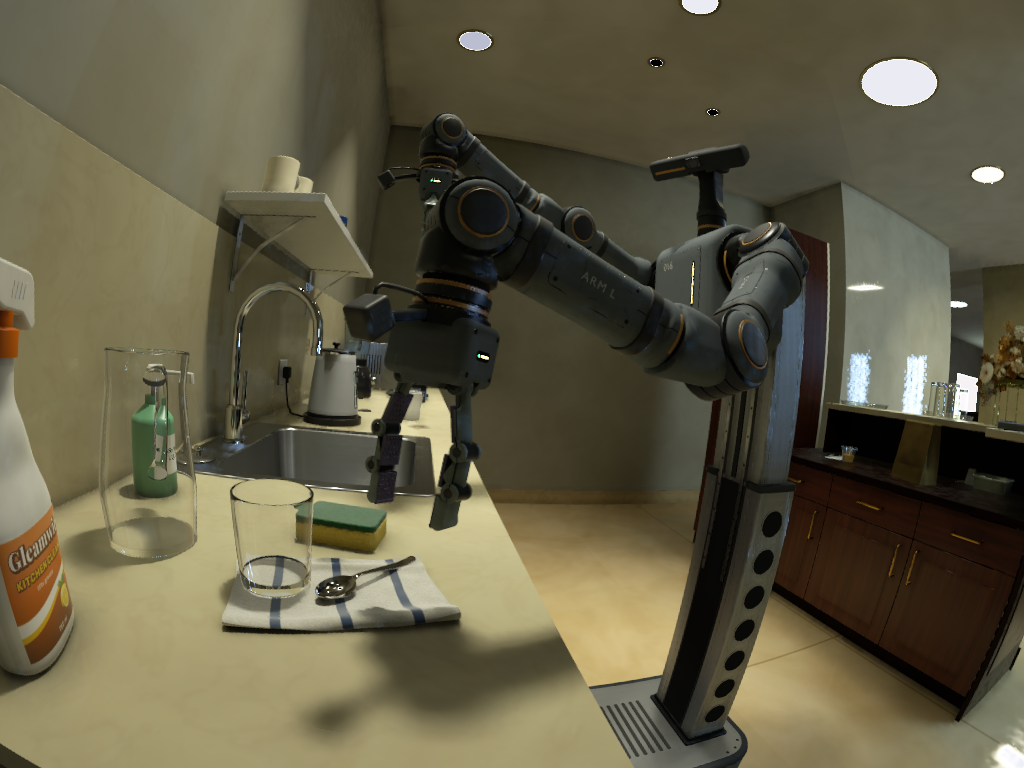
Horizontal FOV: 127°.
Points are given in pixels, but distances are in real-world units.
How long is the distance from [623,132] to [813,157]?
5.128ft

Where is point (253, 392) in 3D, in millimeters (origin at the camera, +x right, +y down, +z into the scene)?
(-734, 24, 1173)

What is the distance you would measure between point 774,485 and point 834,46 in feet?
7.970

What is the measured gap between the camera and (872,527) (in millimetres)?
1531

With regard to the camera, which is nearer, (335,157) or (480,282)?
(480,282)

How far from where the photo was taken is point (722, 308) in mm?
537

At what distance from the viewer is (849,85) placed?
1.819 metres

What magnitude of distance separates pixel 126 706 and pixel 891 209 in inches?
208.19

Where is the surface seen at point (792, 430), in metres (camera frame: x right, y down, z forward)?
(0.585, 0.097, 0.840)

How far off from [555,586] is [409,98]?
10.955 feet

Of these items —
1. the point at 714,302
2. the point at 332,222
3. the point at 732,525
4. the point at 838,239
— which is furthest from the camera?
the point at 838,239

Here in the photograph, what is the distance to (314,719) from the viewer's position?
0.708ft

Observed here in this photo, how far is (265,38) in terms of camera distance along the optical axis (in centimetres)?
78.2

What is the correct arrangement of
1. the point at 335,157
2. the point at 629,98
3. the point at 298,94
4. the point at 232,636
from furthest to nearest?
the point at 629,98 → the point at 335,157 → the point at 298,94 → the point at 232,636

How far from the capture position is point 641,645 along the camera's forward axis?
170.1 cm

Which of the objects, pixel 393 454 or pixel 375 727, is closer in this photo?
pixel 375 727

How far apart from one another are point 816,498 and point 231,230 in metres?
2.565

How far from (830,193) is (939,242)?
1.969 m

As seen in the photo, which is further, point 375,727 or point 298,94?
point 298,94

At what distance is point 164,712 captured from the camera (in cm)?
17.5

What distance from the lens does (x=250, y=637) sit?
283 mm

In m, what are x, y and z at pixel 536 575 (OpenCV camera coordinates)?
(0.133, 1.043, 2.372)

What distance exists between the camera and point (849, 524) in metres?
1.668
